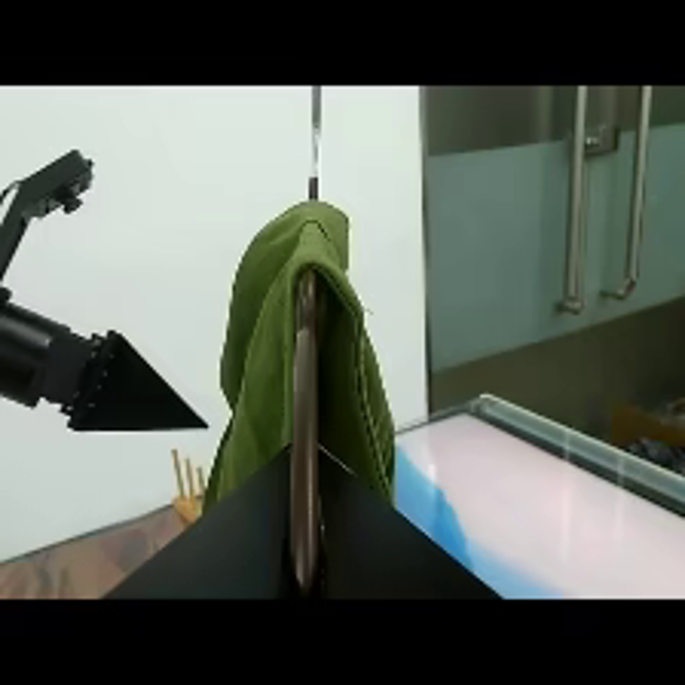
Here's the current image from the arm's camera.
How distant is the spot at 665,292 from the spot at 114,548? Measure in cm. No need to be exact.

~203 centimeters.

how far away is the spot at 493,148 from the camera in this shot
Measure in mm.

~1862 millimeters.

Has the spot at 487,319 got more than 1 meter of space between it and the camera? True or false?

True.

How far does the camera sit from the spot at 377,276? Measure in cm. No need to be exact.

~122 centimeters.

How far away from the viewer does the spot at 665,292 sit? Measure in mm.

~2304 millimeters.

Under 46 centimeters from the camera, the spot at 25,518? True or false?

False.

